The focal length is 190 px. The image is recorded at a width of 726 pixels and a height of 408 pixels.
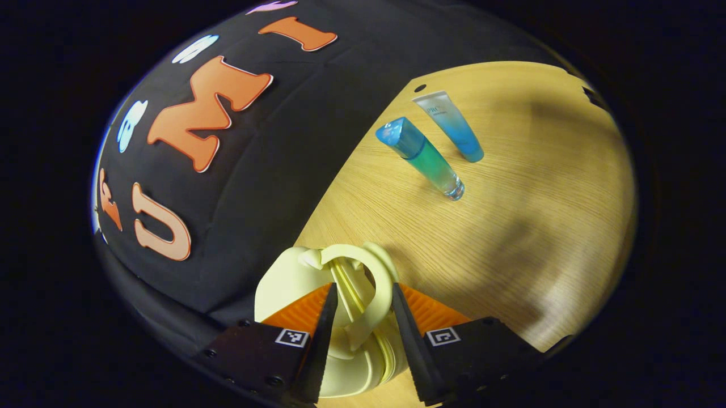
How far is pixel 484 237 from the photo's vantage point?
186 mm

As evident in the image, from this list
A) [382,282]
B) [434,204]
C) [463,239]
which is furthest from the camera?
[434,204]

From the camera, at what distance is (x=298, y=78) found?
0.421 m

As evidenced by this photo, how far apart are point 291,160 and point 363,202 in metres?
0.313

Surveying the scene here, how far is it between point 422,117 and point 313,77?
39.6 cm

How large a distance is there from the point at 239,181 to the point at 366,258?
0.531 m

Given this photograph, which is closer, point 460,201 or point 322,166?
point 460,201

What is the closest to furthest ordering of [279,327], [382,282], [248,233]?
[279,327]
[382,282]
[248,233]

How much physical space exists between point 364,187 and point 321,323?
1.341ft

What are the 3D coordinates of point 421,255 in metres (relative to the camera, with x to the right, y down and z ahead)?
(0.087, 0.080, 0.249)

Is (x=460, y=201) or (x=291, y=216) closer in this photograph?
(x=460, y=201)

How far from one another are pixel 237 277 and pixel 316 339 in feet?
2.598

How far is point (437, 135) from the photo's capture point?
13.06 inches

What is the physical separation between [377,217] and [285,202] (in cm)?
38.8

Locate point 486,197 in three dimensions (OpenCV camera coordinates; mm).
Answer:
(168, -16, 205)

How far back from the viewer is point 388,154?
457 millimetres

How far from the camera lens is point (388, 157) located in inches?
17.56

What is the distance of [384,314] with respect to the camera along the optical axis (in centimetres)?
12.9

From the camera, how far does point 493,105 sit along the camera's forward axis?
23.2 cm

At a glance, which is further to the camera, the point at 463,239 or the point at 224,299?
the point at 224,299

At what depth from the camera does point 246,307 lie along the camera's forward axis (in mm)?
646

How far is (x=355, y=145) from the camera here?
653 millimetres

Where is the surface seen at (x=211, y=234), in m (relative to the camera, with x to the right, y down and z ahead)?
(-0.548, 0.112, 0.486)
